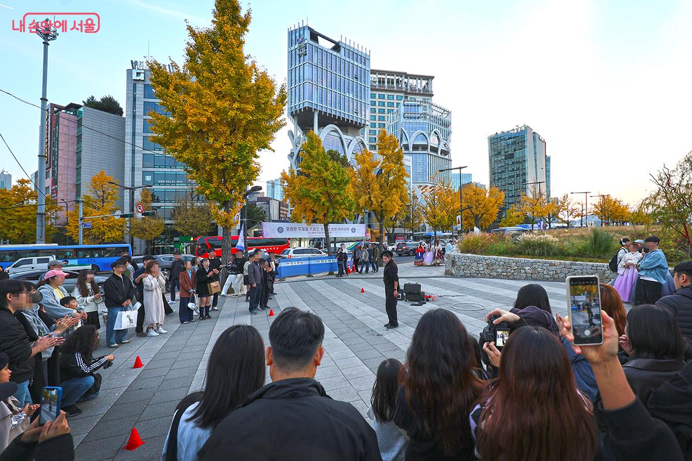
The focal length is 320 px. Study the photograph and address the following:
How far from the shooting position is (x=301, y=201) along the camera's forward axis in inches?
987

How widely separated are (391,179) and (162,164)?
131 ft

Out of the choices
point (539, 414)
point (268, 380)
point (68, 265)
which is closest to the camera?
point (539, 414)

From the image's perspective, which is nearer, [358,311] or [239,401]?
[239,401]

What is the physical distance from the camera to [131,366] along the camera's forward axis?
588 cm

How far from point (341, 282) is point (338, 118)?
206ft

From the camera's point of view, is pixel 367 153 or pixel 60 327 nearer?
pixel 60 327

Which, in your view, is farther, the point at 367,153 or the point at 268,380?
the point at 367,153

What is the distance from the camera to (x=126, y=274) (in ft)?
25.6

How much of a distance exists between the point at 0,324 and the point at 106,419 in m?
1.75

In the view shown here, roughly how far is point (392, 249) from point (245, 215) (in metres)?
24.4

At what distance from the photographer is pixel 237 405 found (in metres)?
1.89

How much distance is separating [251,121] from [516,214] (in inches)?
1972

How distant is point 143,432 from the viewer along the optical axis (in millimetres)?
3736

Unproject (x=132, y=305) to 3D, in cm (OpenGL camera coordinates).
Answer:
(-479, -168, -719)

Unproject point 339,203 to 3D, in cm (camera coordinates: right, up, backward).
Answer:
(-47, 212, -2484)

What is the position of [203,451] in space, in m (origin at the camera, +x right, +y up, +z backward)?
(-0.54, -0.84, -1.22)

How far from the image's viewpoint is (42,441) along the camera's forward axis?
155 centimetres

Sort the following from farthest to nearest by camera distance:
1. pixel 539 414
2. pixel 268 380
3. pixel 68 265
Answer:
pixel 68 265
pixel 268 380
pixel 539 414

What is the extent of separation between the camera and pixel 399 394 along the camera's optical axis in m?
2.03

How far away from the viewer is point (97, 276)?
15.2 m

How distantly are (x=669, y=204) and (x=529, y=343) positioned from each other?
13.7m

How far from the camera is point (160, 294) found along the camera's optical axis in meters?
7.94
